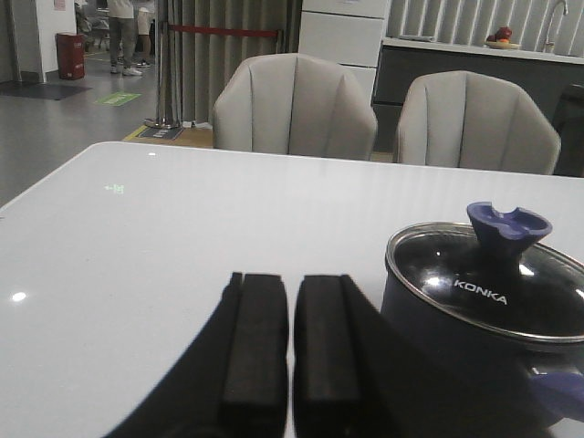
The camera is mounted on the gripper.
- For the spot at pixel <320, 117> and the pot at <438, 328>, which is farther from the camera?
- The spot at pixel <320, 117>
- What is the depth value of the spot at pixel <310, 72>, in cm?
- 137.6 centimeters
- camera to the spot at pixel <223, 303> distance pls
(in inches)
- 3.9 inches
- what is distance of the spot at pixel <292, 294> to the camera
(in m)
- 0.459 meters
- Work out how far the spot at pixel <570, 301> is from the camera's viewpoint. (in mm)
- 324 millimeters
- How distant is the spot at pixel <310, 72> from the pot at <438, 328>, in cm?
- 116.9 centimeters
